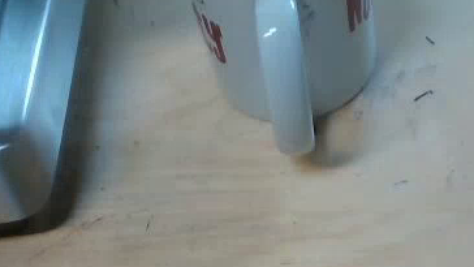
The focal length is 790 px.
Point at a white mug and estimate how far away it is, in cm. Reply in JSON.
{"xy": [285, 14], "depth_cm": 30.3}
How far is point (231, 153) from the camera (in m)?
0.374
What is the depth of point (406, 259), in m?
0.324
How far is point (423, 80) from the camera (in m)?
0.379
